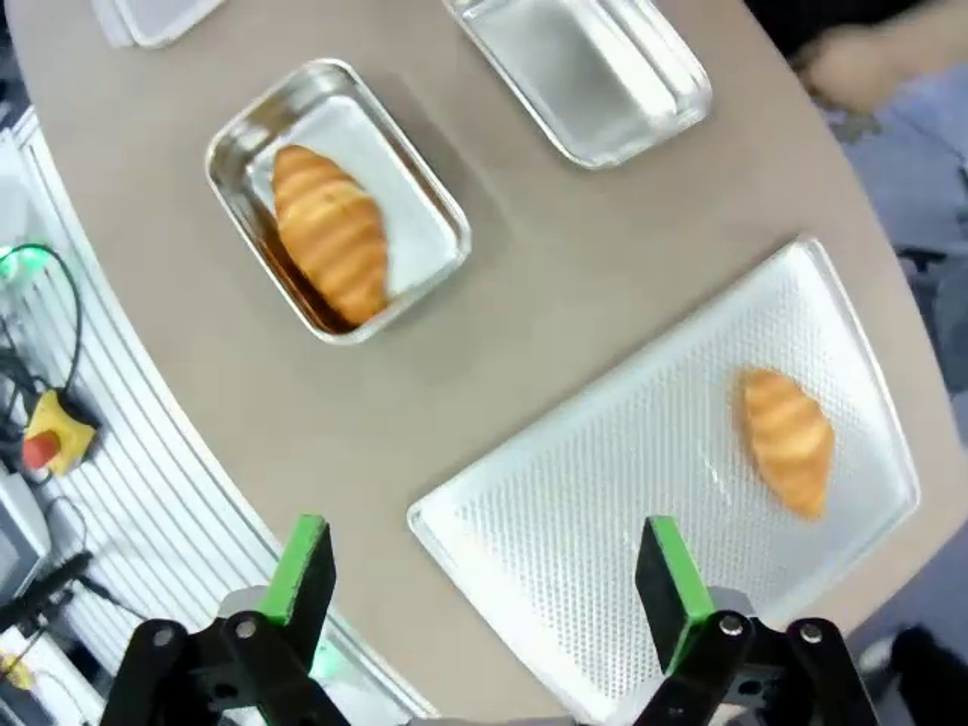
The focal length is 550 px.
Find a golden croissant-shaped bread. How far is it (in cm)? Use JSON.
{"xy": [330, 226], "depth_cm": 35.1}
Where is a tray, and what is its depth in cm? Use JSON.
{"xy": [533, 530], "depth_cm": 42.9}
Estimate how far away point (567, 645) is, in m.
0.44
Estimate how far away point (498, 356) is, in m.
0.41
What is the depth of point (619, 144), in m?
0.38
